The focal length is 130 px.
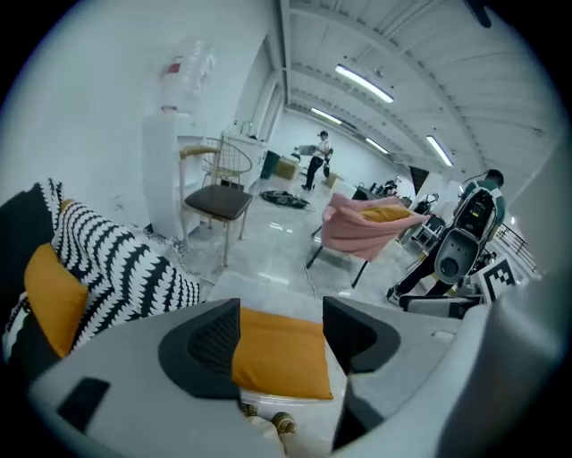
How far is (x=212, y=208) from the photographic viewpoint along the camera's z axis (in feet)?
2.277

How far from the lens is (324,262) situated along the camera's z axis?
4.600ft

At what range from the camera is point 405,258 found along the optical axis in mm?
2456

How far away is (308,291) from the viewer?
1.025 meters

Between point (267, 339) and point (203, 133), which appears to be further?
point (203, 133)

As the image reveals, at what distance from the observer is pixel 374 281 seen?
1424 mm

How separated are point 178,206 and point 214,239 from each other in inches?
17.52

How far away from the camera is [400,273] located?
71.49 inches

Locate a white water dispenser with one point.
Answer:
(166, 170)

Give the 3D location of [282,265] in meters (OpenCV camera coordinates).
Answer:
(-0.032, 0.285, 1.166)

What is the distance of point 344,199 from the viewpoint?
4.531ft

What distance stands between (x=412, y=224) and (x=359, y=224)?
44.7cm

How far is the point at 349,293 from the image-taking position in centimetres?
114.5

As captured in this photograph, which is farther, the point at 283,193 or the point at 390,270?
the point at 283,193

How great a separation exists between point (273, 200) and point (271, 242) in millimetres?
1070

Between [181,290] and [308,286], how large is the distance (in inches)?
36.54

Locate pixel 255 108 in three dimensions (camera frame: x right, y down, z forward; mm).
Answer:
(-752, -2984, 2546)

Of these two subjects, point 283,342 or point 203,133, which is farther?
point 203,133
